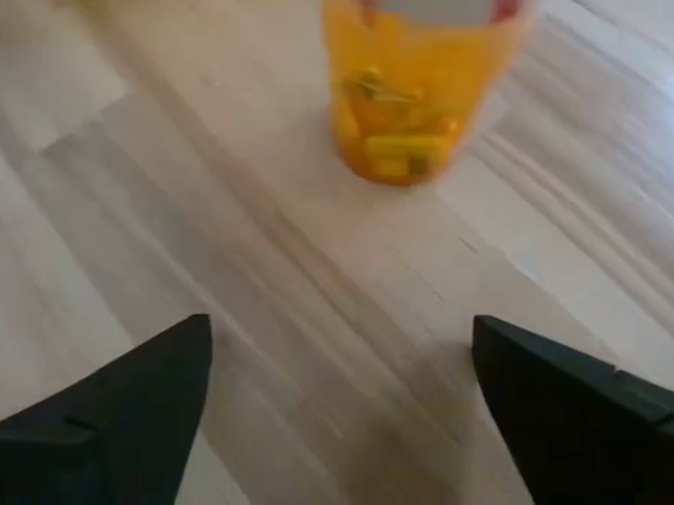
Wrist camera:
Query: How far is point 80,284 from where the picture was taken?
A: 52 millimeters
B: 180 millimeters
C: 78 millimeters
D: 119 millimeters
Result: D
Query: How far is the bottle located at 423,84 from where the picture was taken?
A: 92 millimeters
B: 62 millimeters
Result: A
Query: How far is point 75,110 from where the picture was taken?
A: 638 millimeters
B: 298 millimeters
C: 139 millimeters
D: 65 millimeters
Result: C
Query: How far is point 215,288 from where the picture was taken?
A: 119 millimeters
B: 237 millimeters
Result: A
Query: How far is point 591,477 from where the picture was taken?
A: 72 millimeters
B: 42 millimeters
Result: A
